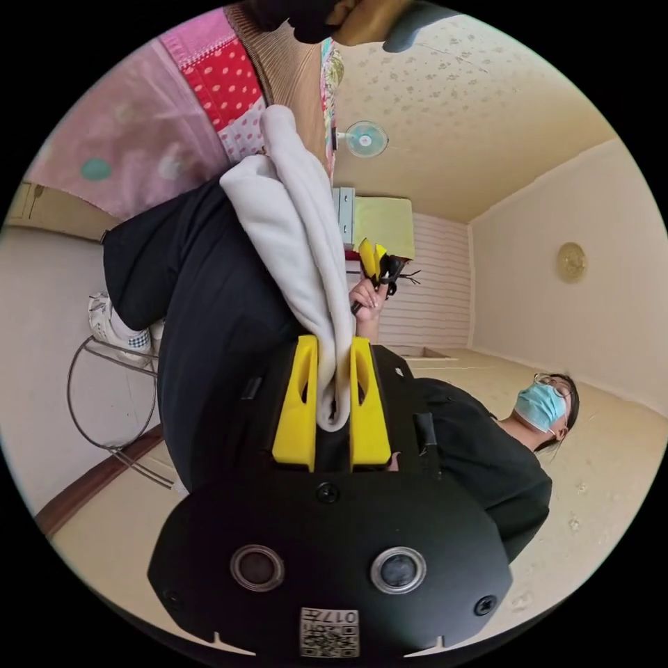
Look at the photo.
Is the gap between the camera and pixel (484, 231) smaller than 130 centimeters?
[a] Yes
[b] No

b

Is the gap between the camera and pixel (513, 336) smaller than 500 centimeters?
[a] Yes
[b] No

a

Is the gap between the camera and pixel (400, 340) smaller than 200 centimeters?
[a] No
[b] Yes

a

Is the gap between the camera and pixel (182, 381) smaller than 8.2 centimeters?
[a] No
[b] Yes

a

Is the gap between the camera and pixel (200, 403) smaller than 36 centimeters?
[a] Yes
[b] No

a

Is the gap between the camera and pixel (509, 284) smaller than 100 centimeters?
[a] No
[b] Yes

a

